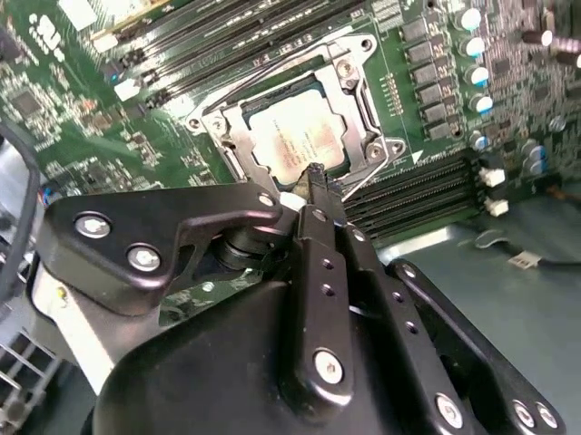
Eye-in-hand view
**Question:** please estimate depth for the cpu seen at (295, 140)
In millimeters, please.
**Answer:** 185 mm

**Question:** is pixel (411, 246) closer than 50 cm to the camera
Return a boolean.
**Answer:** true

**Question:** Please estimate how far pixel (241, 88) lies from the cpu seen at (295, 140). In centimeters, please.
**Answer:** 3.7 cm

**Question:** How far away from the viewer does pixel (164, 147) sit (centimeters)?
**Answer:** 19.6 cm

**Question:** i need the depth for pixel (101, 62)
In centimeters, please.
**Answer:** 17.3 cm

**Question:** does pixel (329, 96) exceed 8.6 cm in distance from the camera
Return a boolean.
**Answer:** true

